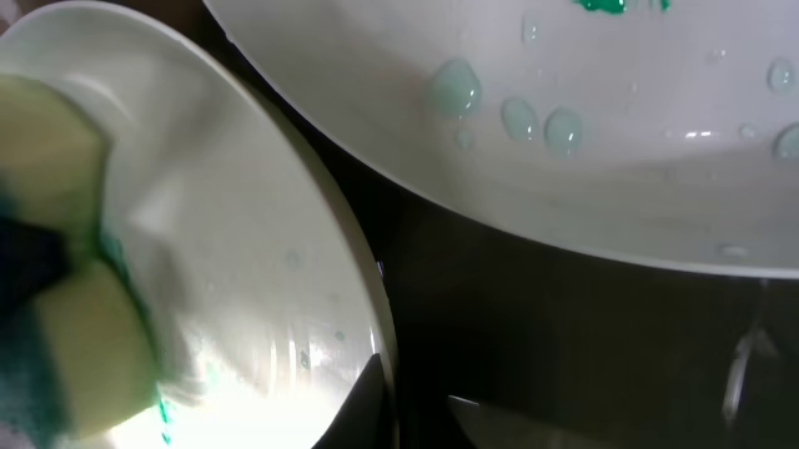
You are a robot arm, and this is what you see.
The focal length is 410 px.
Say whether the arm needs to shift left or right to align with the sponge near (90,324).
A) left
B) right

A) left

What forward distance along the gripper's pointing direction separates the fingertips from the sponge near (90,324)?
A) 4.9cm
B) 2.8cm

B) 2.8cm

